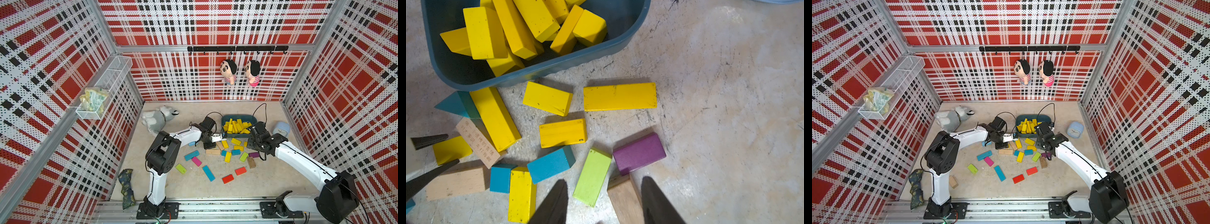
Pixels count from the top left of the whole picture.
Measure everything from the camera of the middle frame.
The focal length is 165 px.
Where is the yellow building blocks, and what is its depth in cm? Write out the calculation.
Position in the image: (533, 10)
Endpoints: (524, 20), (546, 5)
Size in pixels = √((546 - 524)² + (20 - 5)²) = 27 px
Physical size ≈ 3.0 cm
Depth = focal length × physical size / size in pixels = 165 × 3.0 / 27 = 18.3 cm
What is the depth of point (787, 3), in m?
0.19
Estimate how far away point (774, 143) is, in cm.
19.7
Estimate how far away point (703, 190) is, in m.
0.20
